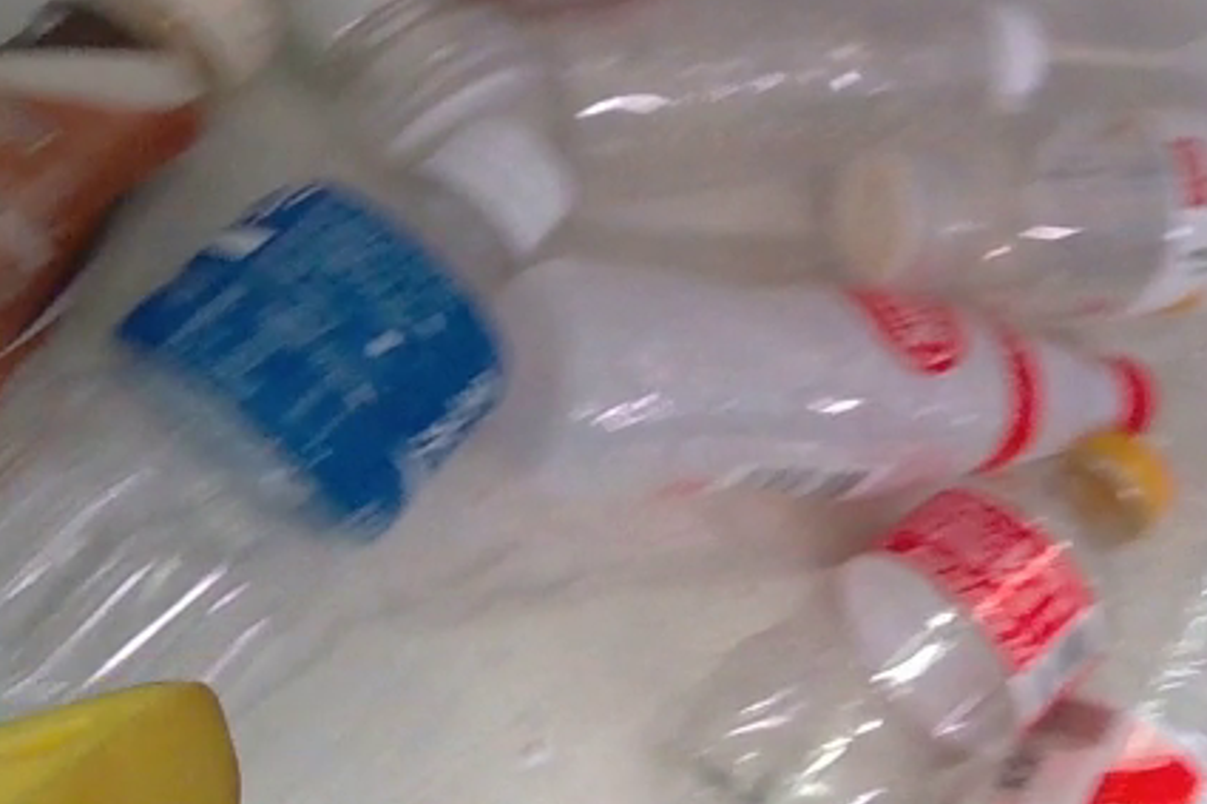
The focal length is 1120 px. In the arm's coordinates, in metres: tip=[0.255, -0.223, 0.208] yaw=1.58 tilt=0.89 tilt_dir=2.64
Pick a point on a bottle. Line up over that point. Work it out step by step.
Bottle: pixel (1066, 217)
Where the gripper would land: (344, 695)
Gap right in the image ≈ 0.172 m
Gap up in the image ≈ 0.125 m
Image right, in the arm's axes = (cos(yaw), sin(yaw)) = (cos(1.58), sin(1.58)) = (-0.009, 1.000)
Image up, in the arm's axes = (-sin(yaw), cos(yaw)) = (-1.000, -0.009)
Move = gap right · image right + gap up · image up = 0.172 · (-0.009, 1.000) + 0.125 · (-1.000, -0.009) = (-0.127, 0.171) m
New position = tip + move = (0.255, -0.223) + (-0.127, 0.171) = (0.128, -0.052) m
Length of the move = √((-0.127)² + 0.171²) = 0.213 m
Already lined up (within 0.02 m)? 0.213 ≥ 0.02, so no
